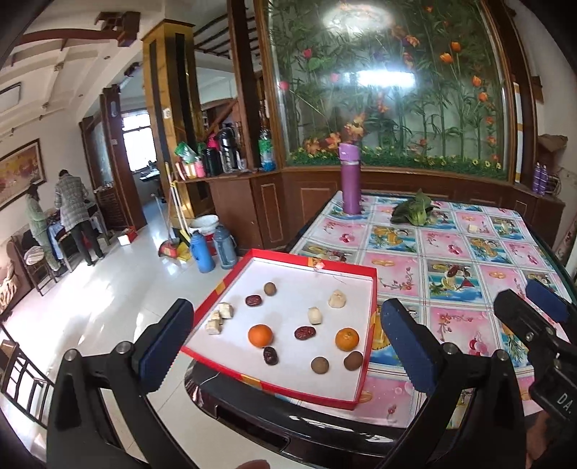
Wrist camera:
I need to know: is point (138, 107) nearer the camera than point (453, 371) is?
[a] No
[b] Yes
[a] No
distance from camera to point (233, 408)?
[a] 68 centimeters
[b] 38 centimeters
[c] 21 centimeters
[c] 21 centimeters
Tell me the distance between the camera and point (343, 371).
[a] 24 centimeters
[b] 38 centimeters
[a] 24 centimeters
Point (166, 83) is how far from the camera?
[a] 268 centimeters
[b] 149 centimeters
[b] 149 centimeters
Not the pixel distance, the real one: how far is point (233, 408) from point (138, 107)?
[a] 1239 centimeters
[b] 588 centimeters
[c] 132 centimeters
[d] 279 centimeters
[b] 588 centimeters
Looking at this photo, what's the depth of point (118, 209)?
[a] 296 centimeters
[b] 166 centimeters
[c] 93 centimeters
[d] 52 centimeters
[a] 296 centimeters
What is the direct line distance between point (166, 83) and point (194, 92)?
[a] 76 centimeters
[b] 36 centimeters
[c] 52 centimeters
[b] 36 centimeters
What's the distance from my viewpoint to point (194, 92)?
[a] 505 centimeters
[b] 301 centimeters
[c] 107 centimeters
[d] 180 centimeters
[d] 180 centimeters
